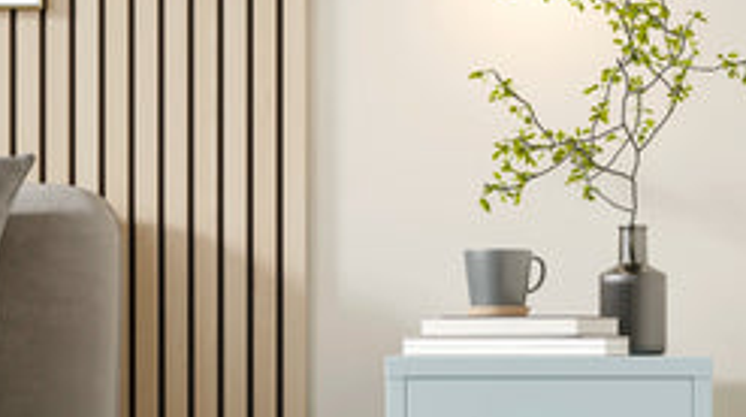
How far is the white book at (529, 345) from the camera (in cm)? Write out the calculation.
Opposite edges: (402, 347), (627, 347)
True span ≈ 29.9 cm
Span in the image = 627 - 402 = 225 px
Focal length ≈ 1660 px
Distance = focal length * true span / span in the image = 1660 * 29.9 / 225 = 220.6 cm
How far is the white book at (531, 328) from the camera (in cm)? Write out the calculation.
Opposite edges: (420, 326), (617, 326)
True span ≈ 26.4 cm
Span in the image = 617 - 420 = 197 px
Distance = focal length * true span / span in the image = 1660 * 26.4 / 197 = 222.5 cm
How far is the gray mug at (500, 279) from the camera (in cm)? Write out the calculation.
Opposite edges: (465, 279), (546, 279)
True span ≈ 11.1 cm
Span in the image = 546 - 465 = 81 px
Distance = focal length * true span / span in the image = 1660 * 11.1 / 81 = 227.5 cm
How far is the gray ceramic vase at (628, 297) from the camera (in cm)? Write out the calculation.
Opposite edges: (633, 223), (633, 355)
True span ≈ 18.3 cm
Span in the image = 355 - 223 = 132 px
Distance = focal length * true span / span in the image = 1660 * 18.3 / 132 = 230.1 cm
